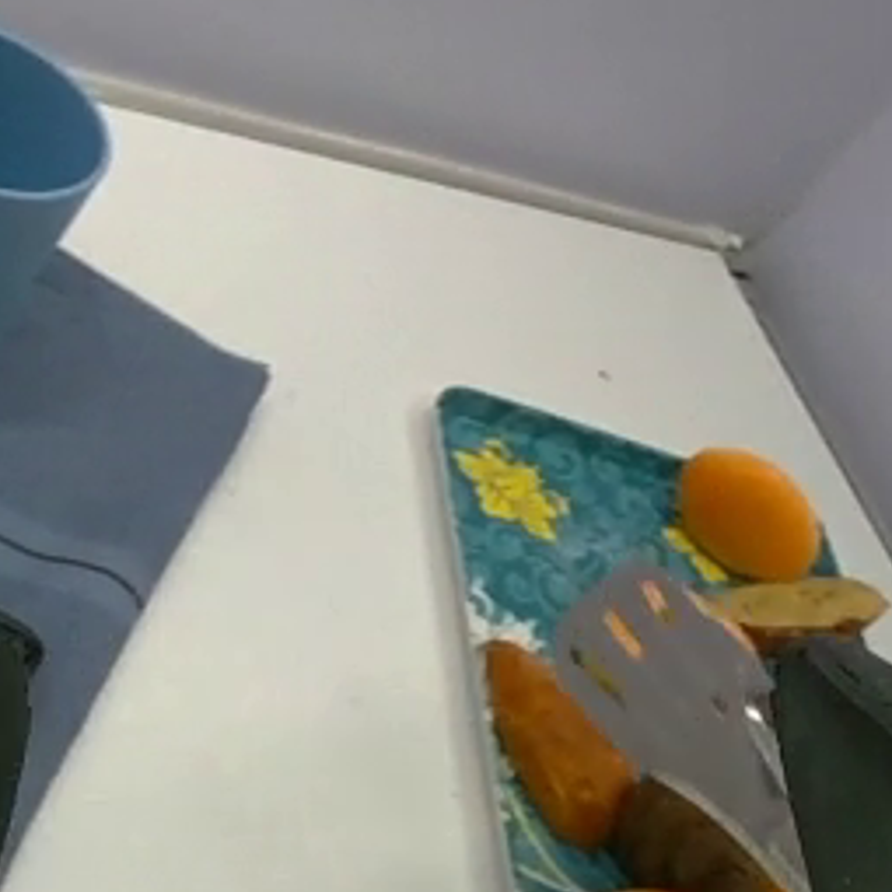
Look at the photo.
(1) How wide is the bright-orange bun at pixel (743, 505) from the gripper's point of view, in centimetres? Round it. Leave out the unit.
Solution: 7
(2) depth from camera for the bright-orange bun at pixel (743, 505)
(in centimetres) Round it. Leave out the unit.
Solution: 71
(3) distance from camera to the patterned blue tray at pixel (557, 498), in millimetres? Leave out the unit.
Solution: 692
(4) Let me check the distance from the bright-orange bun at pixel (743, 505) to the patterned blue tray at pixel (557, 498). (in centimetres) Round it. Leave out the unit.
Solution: 10
